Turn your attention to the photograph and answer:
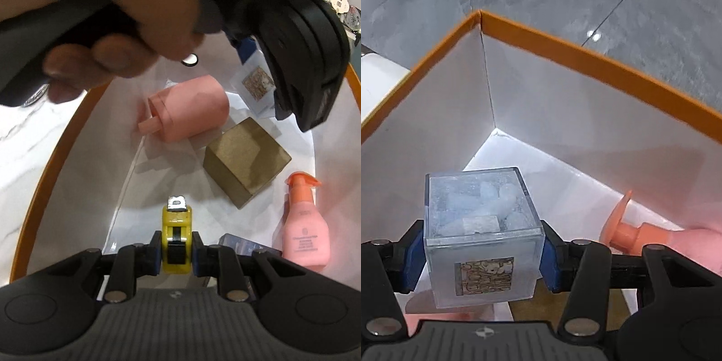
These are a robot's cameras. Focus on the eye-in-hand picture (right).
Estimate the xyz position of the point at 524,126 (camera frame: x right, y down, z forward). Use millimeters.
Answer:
(-11, -35, 220)

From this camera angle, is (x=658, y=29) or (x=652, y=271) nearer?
(x=652, y=271)

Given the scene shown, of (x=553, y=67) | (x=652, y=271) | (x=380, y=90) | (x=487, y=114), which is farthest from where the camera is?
(x=380, y=90)

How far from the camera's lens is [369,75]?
26.0cm

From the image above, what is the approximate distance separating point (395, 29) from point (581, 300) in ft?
3.199

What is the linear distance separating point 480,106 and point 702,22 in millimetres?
966

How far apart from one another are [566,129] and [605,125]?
29 mm

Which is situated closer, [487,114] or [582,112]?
[582,112]

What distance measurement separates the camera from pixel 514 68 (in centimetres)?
17.4

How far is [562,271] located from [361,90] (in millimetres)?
243

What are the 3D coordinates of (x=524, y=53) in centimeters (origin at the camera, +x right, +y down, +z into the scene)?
(-0.7, -6.3, 16.1)

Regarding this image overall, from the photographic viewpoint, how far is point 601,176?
219mm

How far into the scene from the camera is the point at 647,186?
19.8 centimetres

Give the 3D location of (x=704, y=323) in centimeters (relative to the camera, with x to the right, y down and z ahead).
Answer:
(3.5, 3.0, 6.1)

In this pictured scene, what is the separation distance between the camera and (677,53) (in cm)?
81.7

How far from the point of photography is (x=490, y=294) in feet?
0.419

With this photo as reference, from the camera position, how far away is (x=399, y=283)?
3.67 inches

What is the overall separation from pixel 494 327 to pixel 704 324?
0.044 m

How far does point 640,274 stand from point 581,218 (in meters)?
0.119

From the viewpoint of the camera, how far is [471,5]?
872 millimetres

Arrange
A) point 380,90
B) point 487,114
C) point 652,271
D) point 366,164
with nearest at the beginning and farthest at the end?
point 652,271 → point 366,164 → point 487,114 → point 380,90

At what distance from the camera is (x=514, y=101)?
0.660 feet
